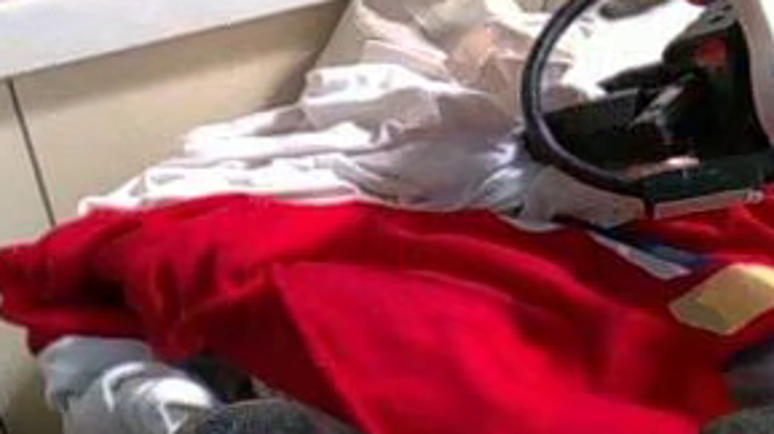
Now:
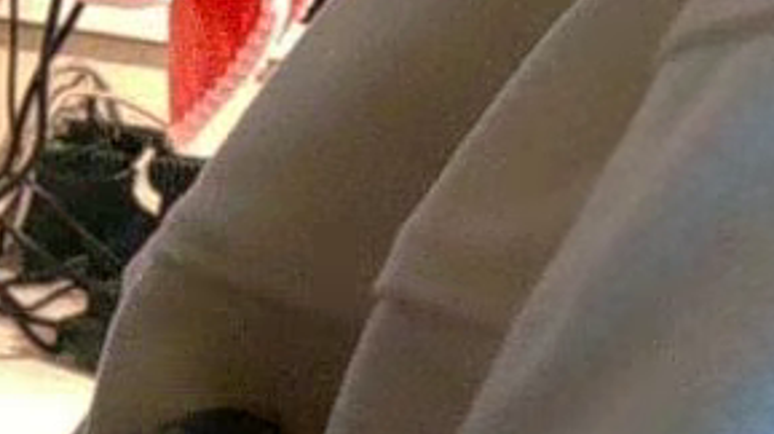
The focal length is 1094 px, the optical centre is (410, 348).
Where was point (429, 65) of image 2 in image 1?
out of view
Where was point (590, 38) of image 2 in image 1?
out of view
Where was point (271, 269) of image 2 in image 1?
out of view
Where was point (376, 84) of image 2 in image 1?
out of view
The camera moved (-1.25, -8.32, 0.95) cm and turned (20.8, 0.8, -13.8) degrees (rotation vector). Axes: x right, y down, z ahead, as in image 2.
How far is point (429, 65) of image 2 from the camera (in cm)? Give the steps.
Same point in image 1: out of view, so can't triangulate
Estimated depth ≈ 9.2 cm
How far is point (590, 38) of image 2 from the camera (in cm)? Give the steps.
Same point in image 1: out of view, so can't triangulate
Estimated depth ≈ 7.8 cm
